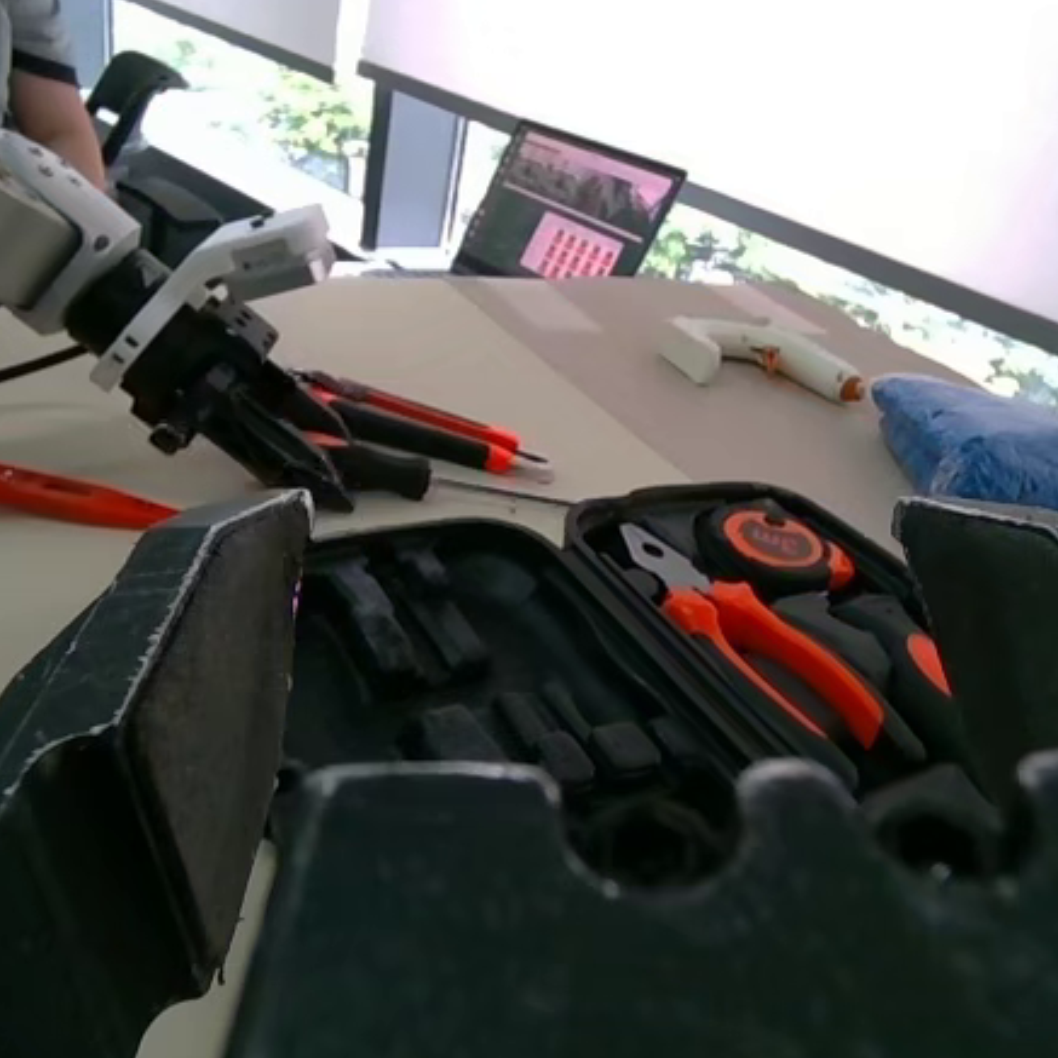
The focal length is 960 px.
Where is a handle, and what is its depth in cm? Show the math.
Location: (751, 625)
Edges: (710, 591), (883, 728)
Apparent size = √((883 - 710)² + (728 - 591)²) = 221 px
Physical size ≈ 7.9 cm
Depth = focal length × physical size / apparent size = 960 × 7.9 / 221 = 34.3 cm
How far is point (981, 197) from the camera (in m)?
0.876
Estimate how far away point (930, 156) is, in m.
0.906
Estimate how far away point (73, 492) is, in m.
0.377
